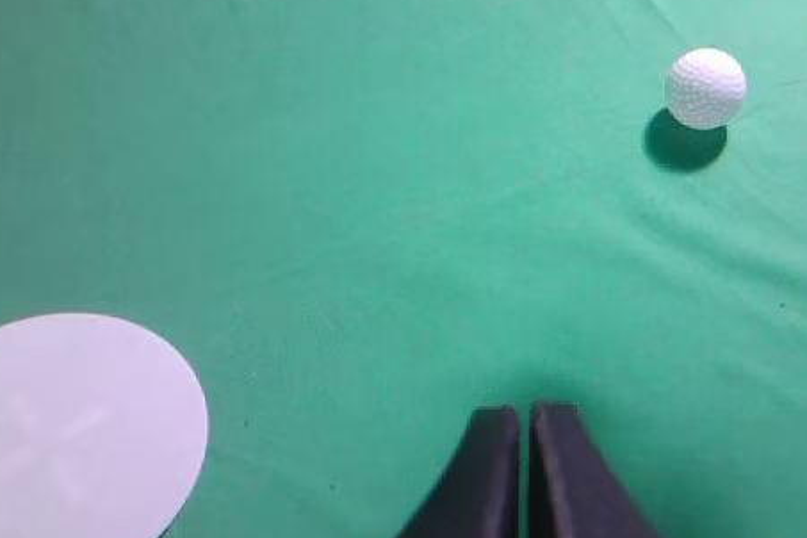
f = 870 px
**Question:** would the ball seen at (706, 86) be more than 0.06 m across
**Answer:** no

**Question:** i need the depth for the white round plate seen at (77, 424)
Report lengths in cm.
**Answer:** About 35.1 cm.

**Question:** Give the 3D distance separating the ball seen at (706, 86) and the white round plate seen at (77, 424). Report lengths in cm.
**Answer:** ~31.4 cm

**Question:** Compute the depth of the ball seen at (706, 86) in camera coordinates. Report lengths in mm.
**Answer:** Roughly 426 mm from the viewpoint.

